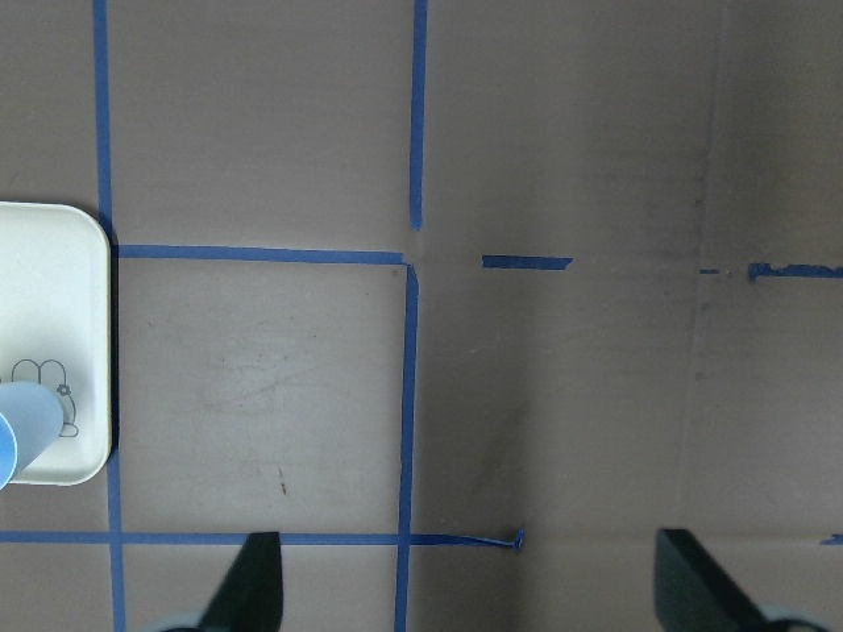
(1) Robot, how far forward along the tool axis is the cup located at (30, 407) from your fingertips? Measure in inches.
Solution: 11.0 inches
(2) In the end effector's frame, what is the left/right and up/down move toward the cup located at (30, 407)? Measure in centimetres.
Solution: 29.9 centimetres left / 3.7 centimetres down
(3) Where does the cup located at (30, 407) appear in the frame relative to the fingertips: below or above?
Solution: above
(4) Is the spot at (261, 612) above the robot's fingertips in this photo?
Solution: no
